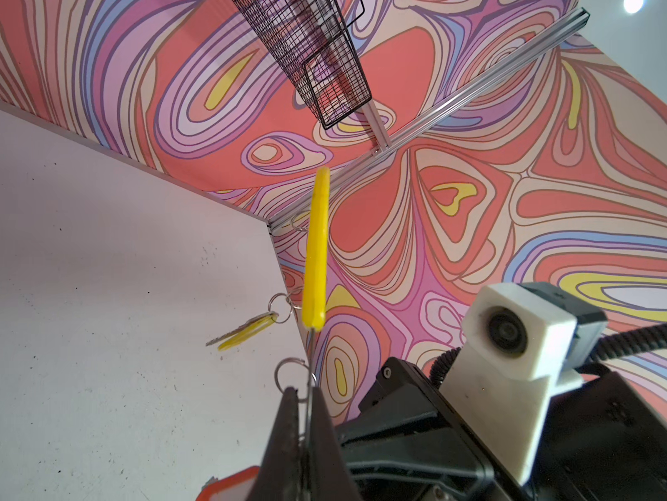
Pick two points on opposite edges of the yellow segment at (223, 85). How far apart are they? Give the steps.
Actual span ≈ 11.4 cm
Edges: (207, 109), (241, 59)
Span in pixels = √((241 − 207)² + (109 − 59)²) = 60 px
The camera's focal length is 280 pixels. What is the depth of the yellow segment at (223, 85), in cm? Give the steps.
Depth = focal length × actual span / span in pixels = 280 × 11.4 / 60 = 53.2 cm
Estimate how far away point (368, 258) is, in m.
0.830
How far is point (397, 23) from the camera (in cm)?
56.5
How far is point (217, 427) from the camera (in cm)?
47.4
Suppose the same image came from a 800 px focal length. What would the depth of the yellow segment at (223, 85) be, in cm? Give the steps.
Depth = focal length × actual span / span in pixels = 800 × 11.4 / 60 = 152.0 cm
